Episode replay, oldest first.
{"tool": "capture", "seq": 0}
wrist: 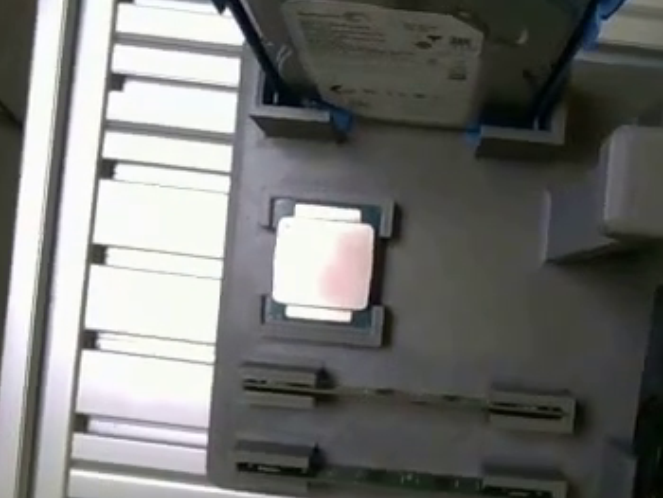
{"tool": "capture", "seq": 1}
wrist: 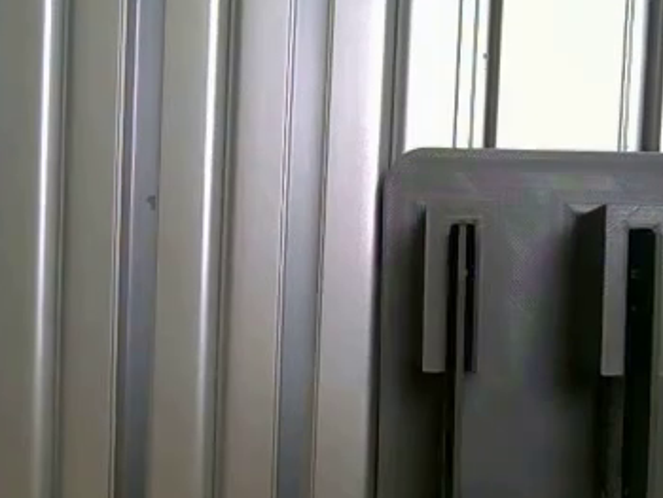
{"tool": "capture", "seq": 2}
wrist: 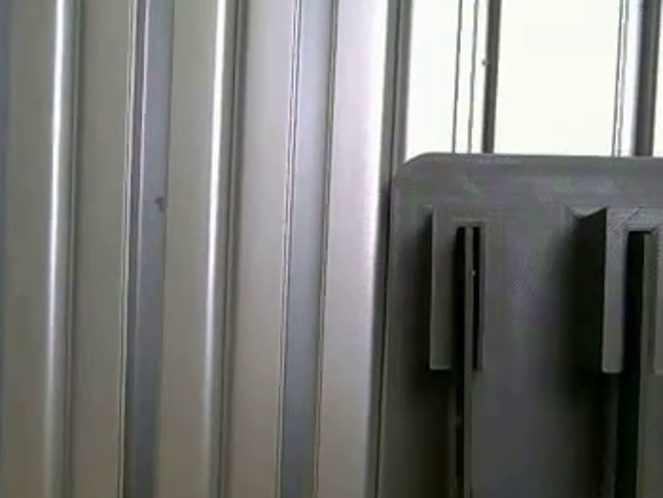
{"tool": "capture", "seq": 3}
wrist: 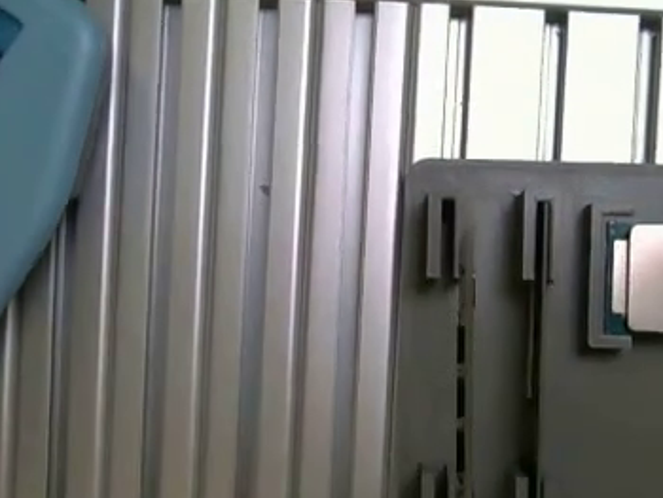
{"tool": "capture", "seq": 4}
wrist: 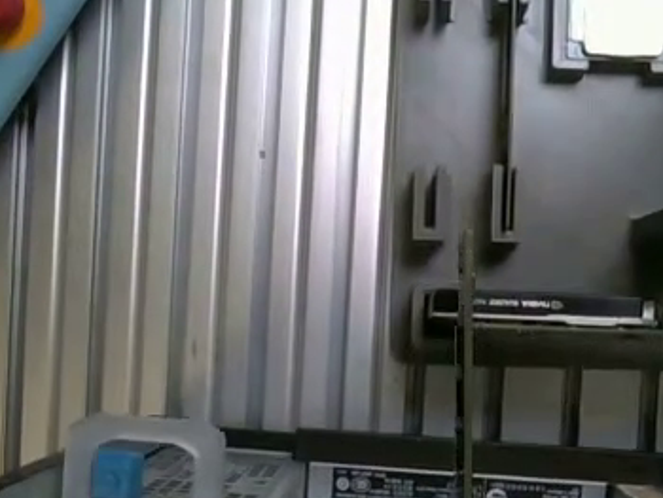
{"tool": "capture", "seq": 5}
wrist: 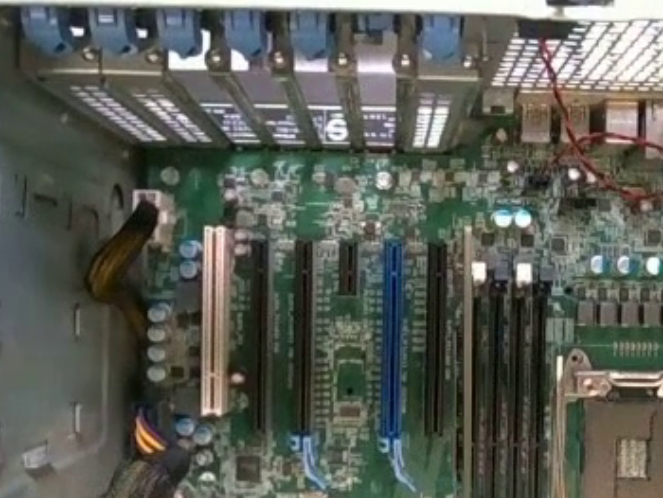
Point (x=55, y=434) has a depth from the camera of 28.3 cm.
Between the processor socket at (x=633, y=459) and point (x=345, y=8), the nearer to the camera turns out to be point (x=345, y=8).
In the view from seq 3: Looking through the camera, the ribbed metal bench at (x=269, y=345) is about 31.3 cm away.
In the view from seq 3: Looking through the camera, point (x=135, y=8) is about 33.1 cm away.
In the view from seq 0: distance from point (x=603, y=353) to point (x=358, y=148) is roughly 14.2 cm
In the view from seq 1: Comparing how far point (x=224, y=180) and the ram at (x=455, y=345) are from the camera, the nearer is the ram at (x=455, y=345).
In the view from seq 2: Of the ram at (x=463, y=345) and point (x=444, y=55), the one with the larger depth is point (x=444, y=55).
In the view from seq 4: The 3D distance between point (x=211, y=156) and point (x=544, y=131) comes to 16.4 cm.
